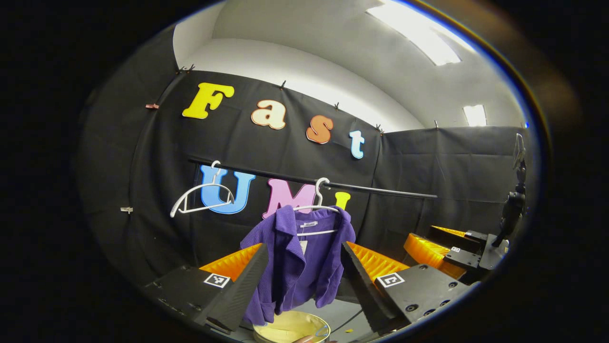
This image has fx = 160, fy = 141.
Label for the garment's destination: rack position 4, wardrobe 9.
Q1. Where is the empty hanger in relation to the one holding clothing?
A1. The empty hanger is to the left of the one holding clothing, on the same rail.

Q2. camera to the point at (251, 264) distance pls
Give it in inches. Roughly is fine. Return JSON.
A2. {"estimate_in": 4}

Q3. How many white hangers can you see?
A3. Two

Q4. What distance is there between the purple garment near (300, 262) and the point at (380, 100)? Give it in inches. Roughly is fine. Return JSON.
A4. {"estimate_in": 86}

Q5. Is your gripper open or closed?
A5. Open

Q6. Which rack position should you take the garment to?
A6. Rack position 4

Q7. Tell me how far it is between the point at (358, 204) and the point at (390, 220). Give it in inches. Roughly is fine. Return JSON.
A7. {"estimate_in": 11}

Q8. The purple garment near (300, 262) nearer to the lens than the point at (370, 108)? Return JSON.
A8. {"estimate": true}

